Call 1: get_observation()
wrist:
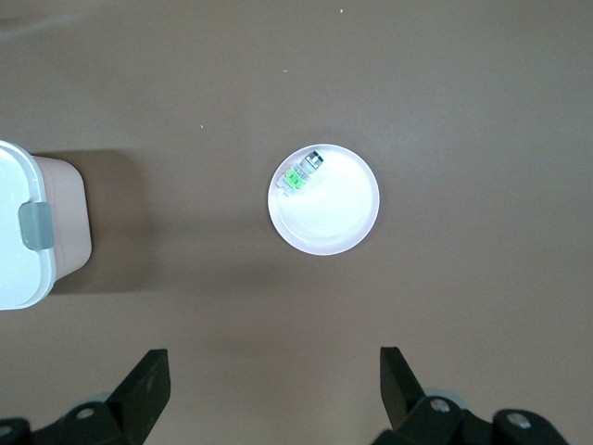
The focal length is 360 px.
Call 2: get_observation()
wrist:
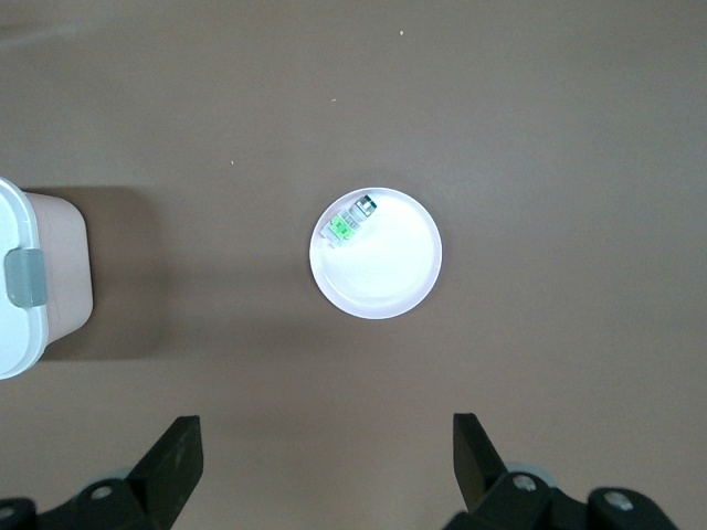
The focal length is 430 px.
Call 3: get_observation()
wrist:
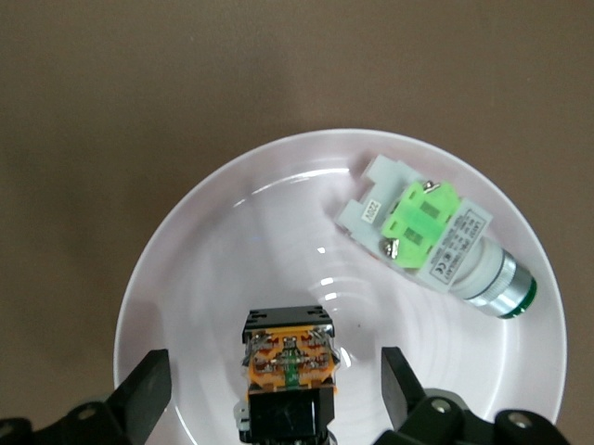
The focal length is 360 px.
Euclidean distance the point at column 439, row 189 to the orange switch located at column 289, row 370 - 8.8 centimetres
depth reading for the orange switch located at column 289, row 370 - 13.1 centimetres
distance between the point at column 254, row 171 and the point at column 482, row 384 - 14.1 centimetres
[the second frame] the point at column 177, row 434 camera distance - 13.2 centimetres
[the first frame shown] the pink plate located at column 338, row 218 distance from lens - 61.2 centimetres
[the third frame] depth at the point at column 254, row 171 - 14.5 centimetres
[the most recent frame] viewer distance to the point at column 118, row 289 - 15.2 centimetres
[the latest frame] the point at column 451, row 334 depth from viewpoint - 16.4 centimetres
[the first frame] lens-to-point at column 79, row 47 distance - 60.0 centimetres
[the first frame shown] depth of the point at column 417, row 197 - 60.3 centimetres
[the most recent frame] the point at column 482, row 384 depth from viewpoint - 16.4 centimetres
